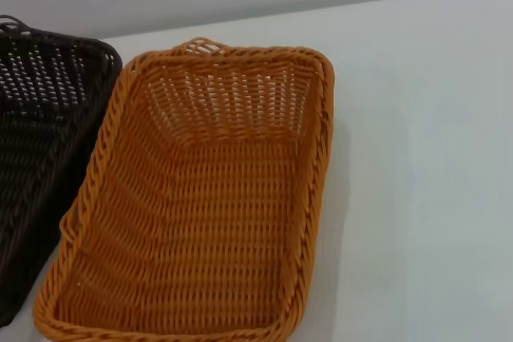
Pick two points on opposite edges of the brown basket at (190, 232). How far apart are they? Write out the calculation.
True size ≈ 19.6 cm
Edge pixels: (84, 182), (319, 217)
Size in the image = √((319 − 84)² + (217 − 182)²) = 238 px
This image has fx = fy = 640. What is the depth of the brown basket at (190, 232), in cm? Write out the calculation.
Distance from the camera = focal length × true size / size in the image = 640 × 19.6 / 238 = 52.7 cm
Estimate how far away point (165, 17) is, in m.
0.795
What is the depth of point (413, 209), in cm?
56.9
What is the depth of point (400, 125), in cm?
62.3
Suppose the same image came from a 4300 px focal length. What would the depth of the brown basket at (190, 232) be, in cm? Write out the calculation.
Distance from the camera = focal length × true size / size in the image = 4300 × 19.6 / 238 = 354.1 cm
